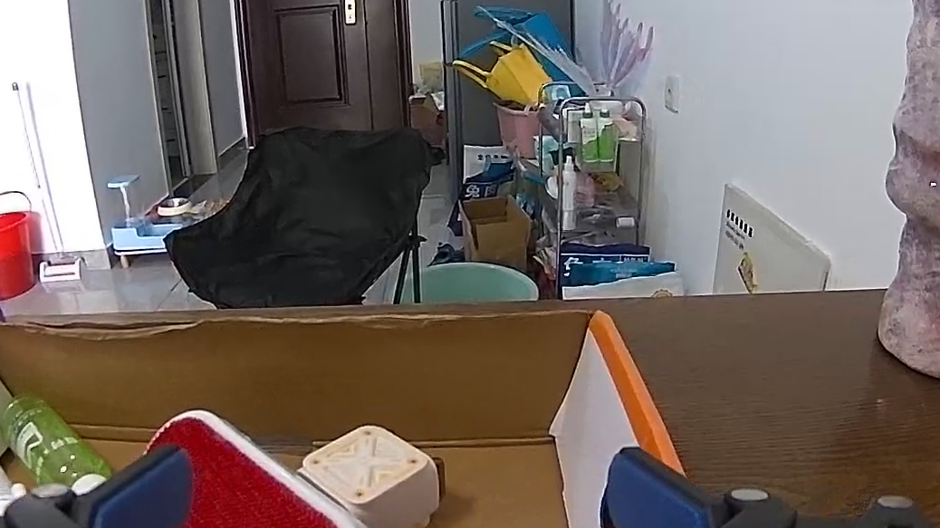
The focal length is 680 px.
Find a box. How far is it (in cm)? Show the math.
Position in the image: (498, 226)
Edge pixels: (463, 234), (530, 234)
Size in pixels = 530 - 463 = 67 px
True size ~ 21.3 cm
Depth = focal length * true size / size in pixels = 680 * 21.3 / 67 = 216.2 cm
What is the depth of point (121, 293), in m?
2.434
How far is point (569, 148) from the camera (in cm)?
181.3
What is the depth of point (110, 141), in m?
2.670
